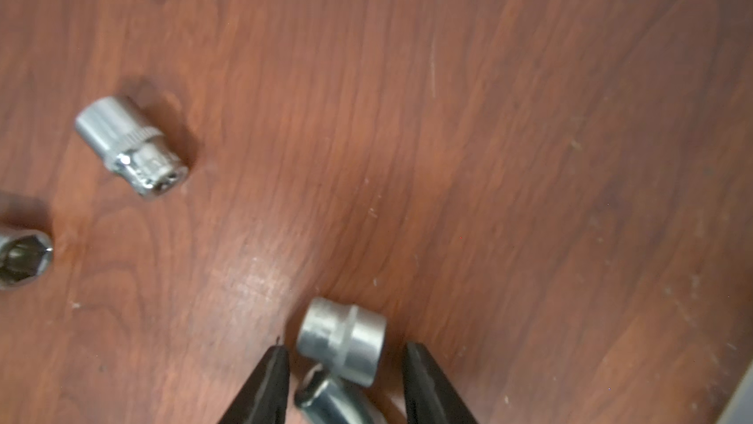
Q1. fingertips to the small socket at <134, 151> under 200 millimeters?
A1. yes

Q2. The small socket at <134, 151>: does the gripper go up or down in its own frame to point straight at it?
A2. up

